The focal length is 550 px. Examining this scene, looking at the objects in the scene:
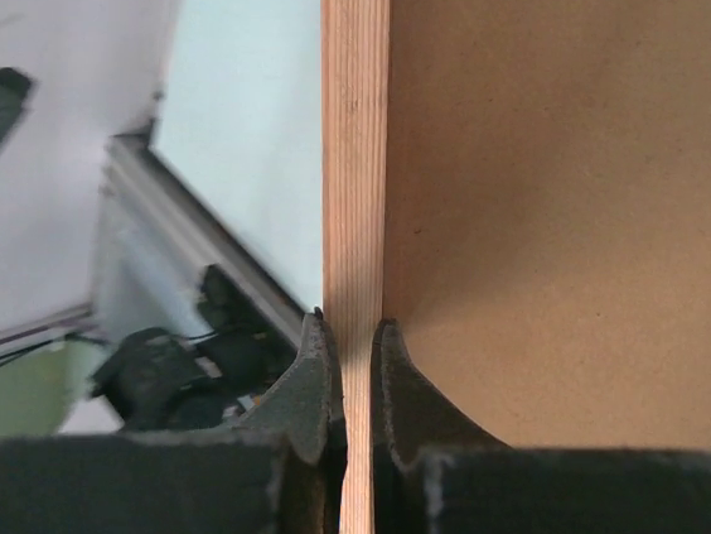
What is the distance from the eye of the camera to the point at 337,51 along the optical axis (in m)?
0.12

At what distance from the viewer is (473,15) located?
140 millimetres

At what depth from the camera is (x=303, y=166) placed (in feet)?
1.44

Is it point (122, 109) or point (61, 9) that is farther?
point (122, 109)

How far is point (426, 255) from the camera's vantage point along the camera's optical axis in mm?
151

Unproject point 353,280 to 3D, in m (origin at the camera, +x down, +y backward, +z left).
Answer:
(0.003, -0.129, 0.000)

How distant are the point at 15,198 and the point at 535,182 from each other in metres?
0.63

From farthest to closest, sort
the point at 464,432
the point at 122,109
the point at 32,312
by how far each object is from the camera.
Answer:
the point at 32,312 → the point at 122,109 → the point at 464,432

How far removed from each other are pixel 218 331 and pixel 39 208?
29.4 centimetres

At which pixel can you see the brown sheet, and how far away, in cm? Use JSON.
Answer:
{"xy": [632, 212], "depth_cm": 15.6}

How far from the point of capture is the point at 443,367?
160 mm

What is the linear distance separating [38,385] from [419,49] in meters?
0.82

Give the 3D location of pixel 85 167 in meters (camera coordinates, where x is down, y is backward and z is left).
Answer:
(-0.117, -0.641, 0.318)

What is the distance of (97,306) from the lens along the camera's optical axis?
773mm

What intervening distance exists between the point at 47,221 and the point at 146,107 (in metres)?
0.18

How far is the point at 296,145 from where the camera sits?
440mm

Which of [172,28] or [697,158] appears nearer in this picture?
[697,158]

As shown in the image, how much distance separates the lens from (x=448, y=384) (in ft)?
0.53
